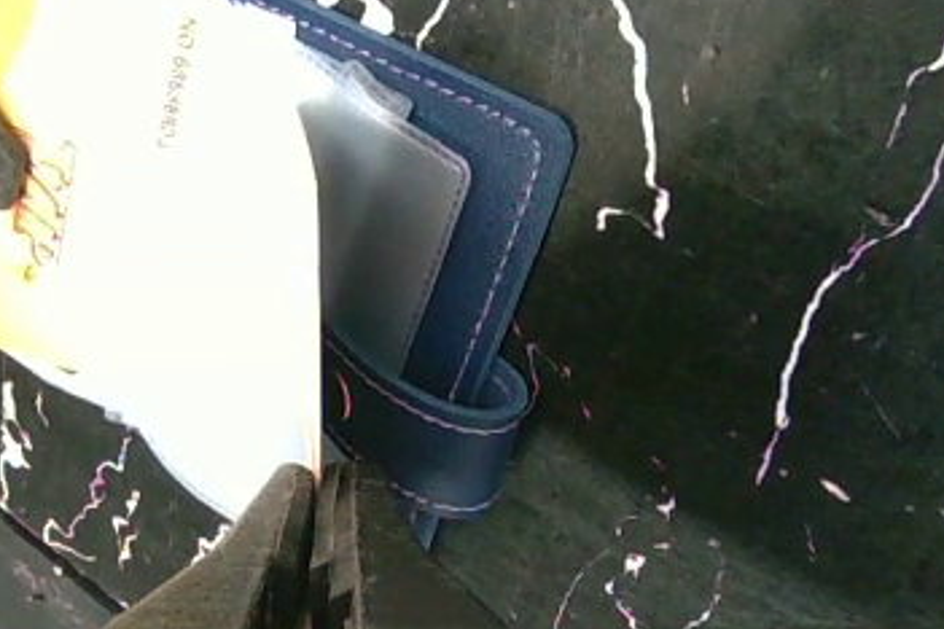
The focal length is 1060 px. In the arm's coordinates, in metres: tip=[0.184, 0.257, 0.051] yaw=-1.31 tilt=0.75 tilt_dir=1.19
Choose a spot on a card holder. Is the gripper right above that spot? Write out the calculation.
Card holder: at (439, 420)
Going straight down, the gripper lands at: (427, 406)
Error right in the image: about 0.002 m
Error up in the image: about -0.003 m
Image right, in the arm's axes = (cos(yaw), sin(yaw)) = (cos(-1.31), sin(-1.31)) = (0.258, -0.966)
Image up, in the arm's axes = (-sin(yaw), cos(yaw)) = (0.966, 0.258)
Move = error right * image right + error up * image up = 0.002 * (0.258, -0.966) + (-0.003) * (0.966, 0.258) = (-0.002, -0.003) m
New position = tip + move = (0.184, 0.257) + (-0.002, -0.003) = (0.182, 0.254) m
Length of the move = sqrt((-0.002)^2 + (-0.003)^2) = 0.004 m
Lined up (within 0.02 m)? 0.004 < 0.02, so yes
